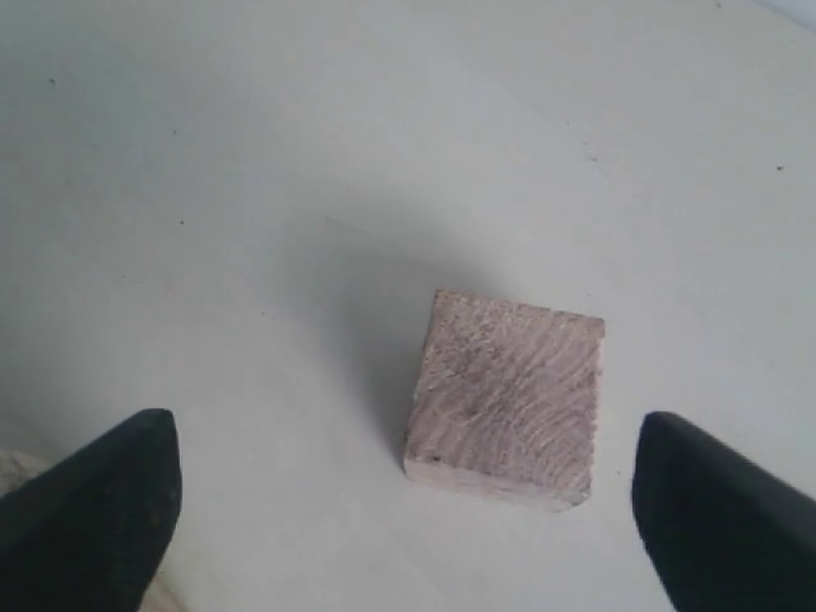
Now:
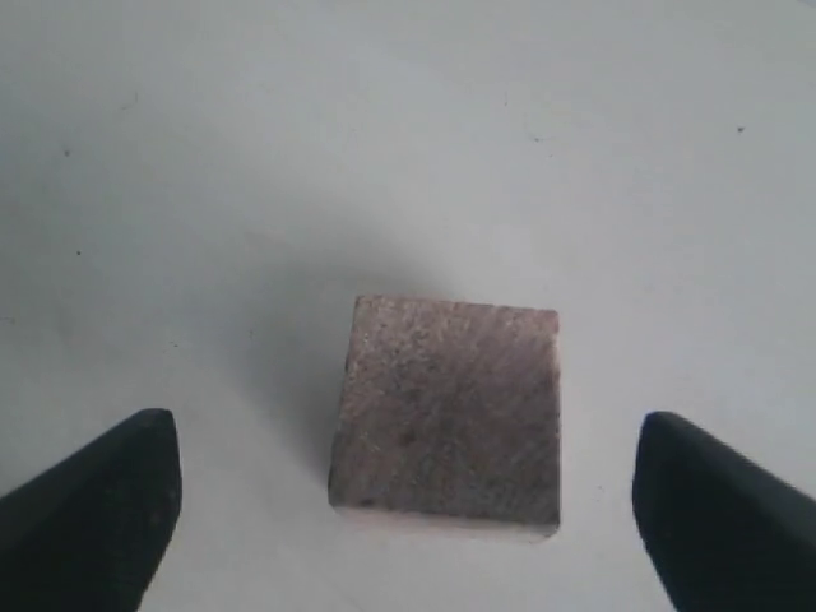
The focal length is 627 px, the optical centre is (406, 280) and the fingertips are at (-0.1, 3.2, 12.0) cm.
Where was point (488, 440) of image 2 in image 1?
[538, 420]
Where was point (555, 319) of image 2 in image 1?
[602, 326]
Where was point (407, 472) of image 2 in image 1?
[469, 438]
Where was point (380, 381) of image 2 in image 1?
[451, 363]
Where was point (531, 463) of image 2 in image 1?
[571, 442]
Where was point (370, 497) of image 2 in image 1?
[438, 455]
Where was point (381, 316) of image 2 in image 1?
[456, 309]
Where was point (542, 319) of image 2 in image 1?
[591, 325]
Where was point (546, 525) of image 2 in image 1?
[579, 494]
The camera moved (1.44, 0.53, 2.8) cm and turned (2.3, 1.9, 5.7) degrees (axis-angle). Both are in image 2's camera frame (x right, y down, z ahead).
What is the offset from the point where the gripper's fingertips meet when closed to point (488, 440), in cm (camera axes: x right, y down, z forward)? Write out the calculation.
In image 1: (538, 420)
Lens distortion: small
Without the rotation = (538, 420) rotated by (-2.3, -1.9, -5.7) degrees = (532, 433)
Parallax in x = 532 - 488 = 44 px
Pixels from centre = 532 - 406 = 126 px
Depth = (focal length * move right - pixels from centre * move ahead) / parallax = (627 * 1.44 - 126 * 2.8) / 44 = (902.88 - 352.8) / 44 = 550.08 / 44 = 12.5 cm
Right of the camera = (x - centre x) * depth / focal length = (488 - 406) * 12.5 / 627 = 1.6 cm
Down from the camera = (y - centre y) * depth / focal length = (440 - 280) * 12.5 / 627 = 3.2 cm
Offset = (right, down, depth) - fingertips = (1.6, 3.2, 12.5) - (-0.1, 3.2, 12.0) = (1.7, 0.0, 0.5) cm
Would the fingertips close on that exact spot? yes
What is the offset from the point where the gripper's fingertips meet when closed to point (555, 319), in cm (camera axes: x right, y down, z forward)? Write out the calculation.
In image 1: (602, 326)
Lens distortion: small
Without the rotation = (602, 326) rotated by (-2.3, -1.9, -5.7) degrees = (585, 332)
Parallax in x = 585 - 555 = 30 px
Pixels from centre = 585 - 406 = 179 px
Depth = (focal length * move right - pixels from centre * move ahead) / parallax = (627 * 1.44 - 179 * 2.8) / 30 = (902.88 - 501.2) / 30 = 401.68 / 30 = 13.4 cm
Right of the camera = (x - centre x) * depth / focal length = (555 - 406) * 13.4 / 627 = 3.2 cm
Down from the camera = (y - centre y) * depth / focal length = (319 - 280) * 13.4 / 627 = 0.8 cm
Offset = (right, down, depth) - fingertips = (3.2, 0.8, 13.4) - (-0.1, 3.2, 12.0) = (3.3, -2.4, 1.4) cm
Would the fingertips close on that exact spot? no
